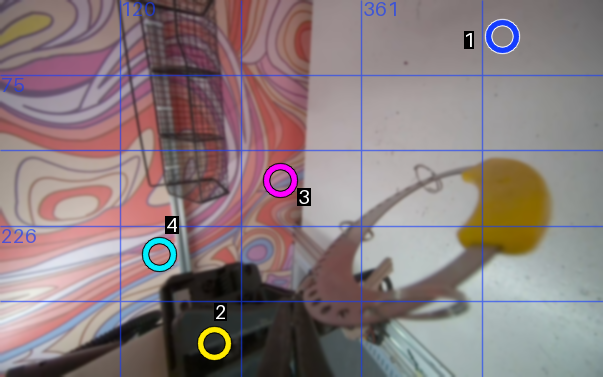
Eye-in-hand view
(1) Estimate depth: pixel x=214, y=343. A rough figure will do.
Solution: about 108 mm
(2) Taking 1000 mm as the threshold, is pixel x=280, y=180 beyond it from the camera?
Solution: no
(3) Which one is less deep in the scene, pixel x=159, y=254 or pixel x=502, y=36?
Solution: pixel x=502, y=36
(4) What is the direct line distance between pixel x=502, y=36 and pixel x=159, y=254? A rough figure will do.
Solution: about 779 mm
